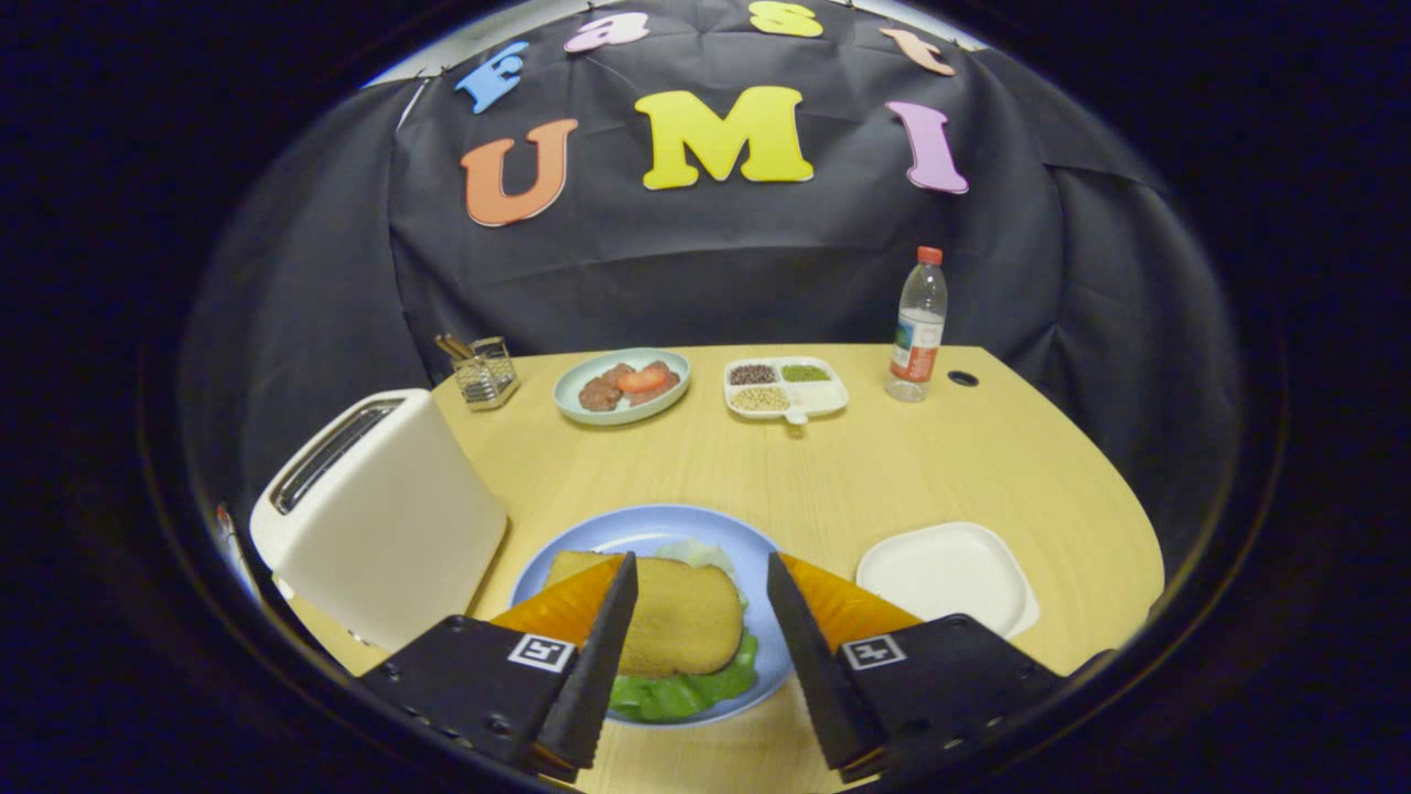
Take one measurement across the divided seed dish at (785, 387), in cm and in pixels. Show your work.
Real size ≈ 16.6 cm
Opposite edges: (723, 390), (847, 390)
Size in pixels = 847 − 723 = 124 px
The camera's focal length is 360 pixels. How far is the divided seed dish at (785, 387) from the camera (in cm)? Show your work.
Distance = focal length × real size ÷ size in pixels = 360 × 16.6 ÷ 124 = 48.2 cm
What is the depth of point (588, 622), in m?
0.08
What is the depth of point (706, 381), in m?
0.54
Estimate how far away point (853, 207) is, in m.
0.59
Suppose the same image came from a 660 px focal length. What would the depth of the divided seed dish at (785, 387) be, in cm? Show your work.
Distance = focal length × real size ÷ size in pixels = 660 × 16.6 ÷ 124 = 88.4 cm
